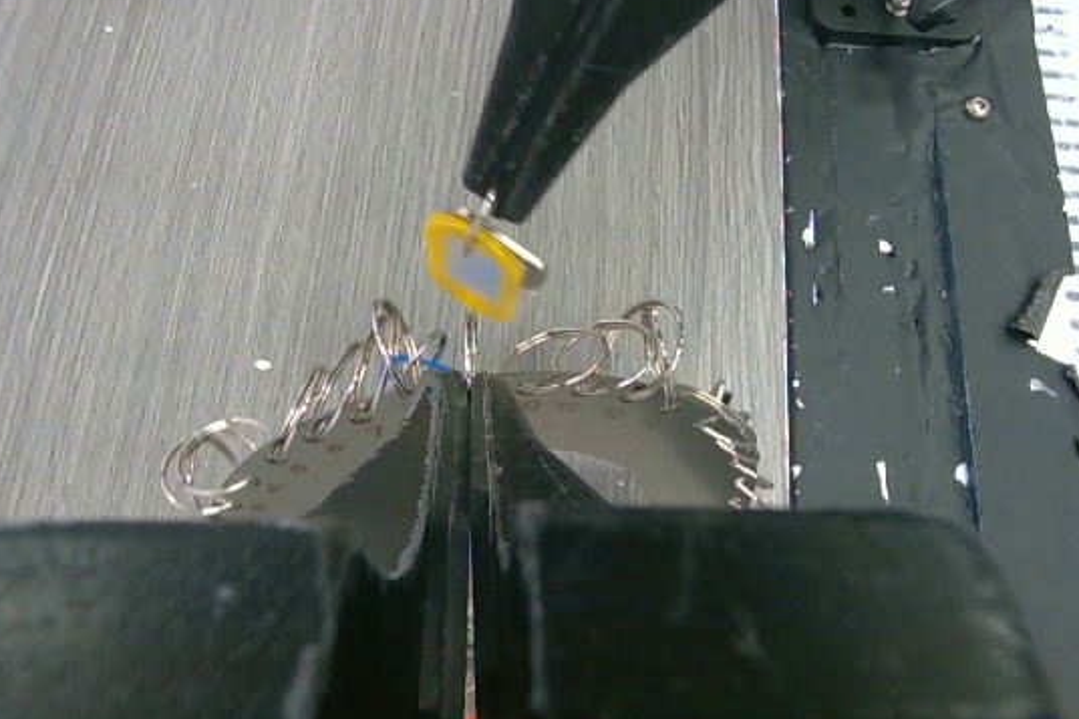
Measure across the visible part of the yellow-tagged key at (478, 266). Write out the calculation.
Real size ≈ 2.2 cm
Endpoints: (426, 232), (520, 294)
Size in pixels = √((520 − 426)² + (294 − 232)²) = 113 px
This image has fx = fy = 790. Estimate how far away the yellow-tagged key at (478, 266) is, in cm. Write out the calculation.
Depth = focal length × real size ÷ size in pixels = 790 × 2.2 ÷ 113 = 15.4 cm
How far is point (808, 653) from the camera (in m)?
0.031
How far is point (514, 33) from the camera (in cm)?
11.1
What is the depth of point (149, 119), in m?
0.325
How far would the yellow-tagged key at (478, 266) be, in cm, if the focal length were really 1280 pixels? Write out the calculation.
Depth = focal length × real size ÷ size in pixels = 1280 × 2.2 ÷ 113 = 24.9 cm
